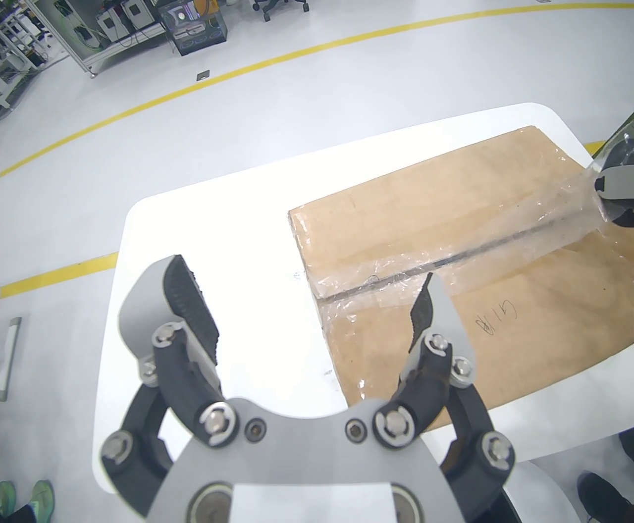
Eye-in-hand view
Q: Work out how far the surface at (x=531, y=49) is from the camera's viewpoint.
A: 138.5 cm from the camera.
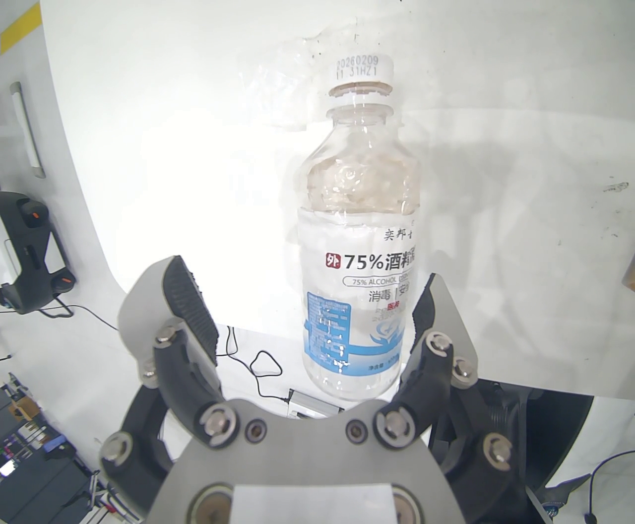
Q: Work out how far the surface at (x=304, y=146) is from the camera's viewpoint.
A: 15.3 cm from the camera.
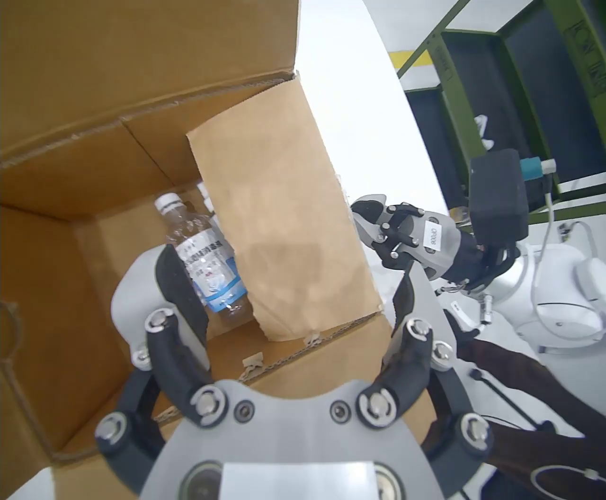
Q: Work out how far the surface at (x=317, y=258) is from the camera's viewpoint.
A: 20.6 cm from the camera.
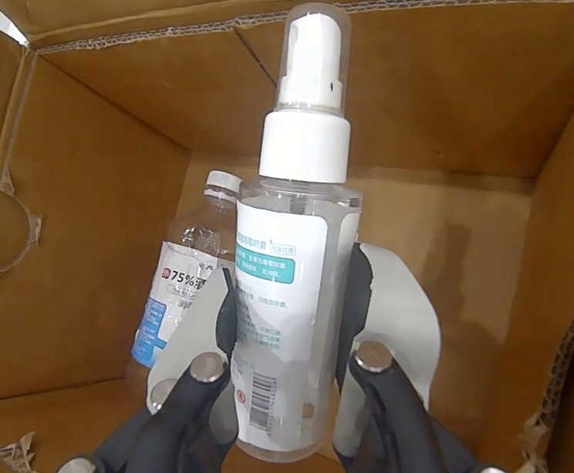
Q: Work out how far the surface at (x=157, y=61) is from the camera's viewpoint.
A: 21.2 cm from the camera.
